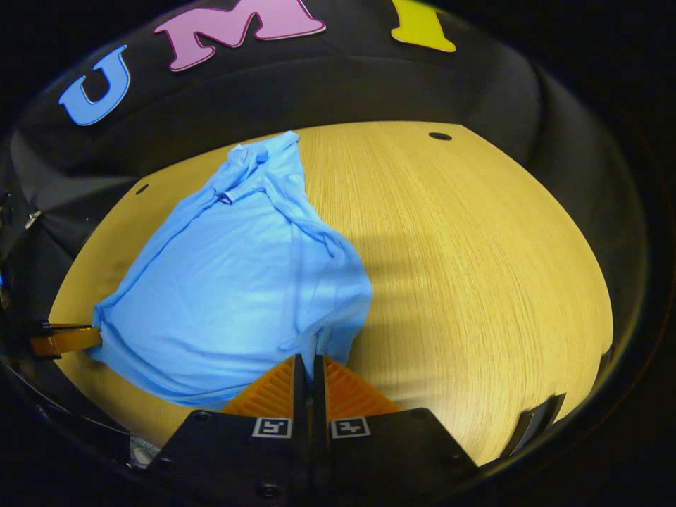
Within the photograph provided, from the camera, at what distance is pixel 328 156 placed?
36.9cm

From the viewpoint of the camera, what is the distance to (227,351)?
15.9 centimetres

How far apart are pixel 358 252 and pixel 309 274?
0.176 ft

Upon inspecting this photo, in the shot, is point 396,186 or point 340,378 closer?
point 340,378

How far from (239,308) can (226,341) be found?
0.126 feet

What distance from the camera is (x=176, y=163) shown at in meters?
0.522

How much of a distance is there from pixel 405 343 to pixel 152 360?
24.1 cm

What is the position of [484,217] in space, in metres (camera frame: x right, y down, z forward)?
(0.183, -0.050, 0.232)

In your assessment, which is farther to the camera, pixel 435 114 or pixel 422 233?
pixel 435 114

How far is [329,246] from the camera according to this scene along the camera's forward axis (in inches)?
8.80

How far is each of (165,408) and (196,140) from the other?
0.684 m

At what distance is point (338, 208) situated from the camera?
26.9 cm

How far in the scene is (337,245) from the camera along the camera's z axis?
0.727 feet

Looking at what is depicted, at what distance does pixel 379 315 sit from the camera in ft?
0.571

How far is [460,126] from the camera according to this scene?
46.6cm

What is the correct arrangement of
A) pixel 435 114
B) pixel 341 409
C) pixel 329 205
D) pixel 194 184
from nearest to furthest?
pixel 341 409
pixel 329 205
pixel 194 184
pixel 435 114

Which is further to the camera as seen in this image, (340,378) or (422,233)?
(422,233)

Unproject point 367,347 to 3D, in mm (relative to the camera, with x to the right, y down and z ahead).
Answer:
(25, 80, 157)

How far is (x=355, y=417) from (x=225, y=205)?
0.338 meters

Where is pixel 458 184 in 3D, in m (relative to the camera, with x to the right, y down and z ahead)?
(0.177, -0.112, 0.280)

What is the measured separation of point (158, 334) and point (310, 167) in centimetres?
34.9

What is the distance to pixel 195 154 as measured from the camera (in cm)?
51.3

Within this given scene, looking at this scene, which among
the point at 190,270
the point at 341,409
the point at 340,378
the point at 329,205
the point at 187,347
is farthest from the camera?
the point at 329,205
